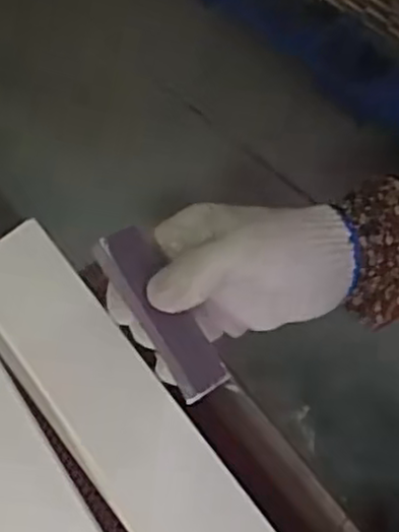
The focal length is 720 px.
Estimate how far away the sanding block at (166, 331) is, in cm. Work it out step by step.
Endpoints: (112, 232), (213, 389)
Actual size: about 9.9 cm
Size in the image = sqrt((213 - 112)^2 + (389 - 232)^2) = 187 px
Distance = focal length * actual size / size in the image = 720 * 9.9 / 187 = 38.1 cm
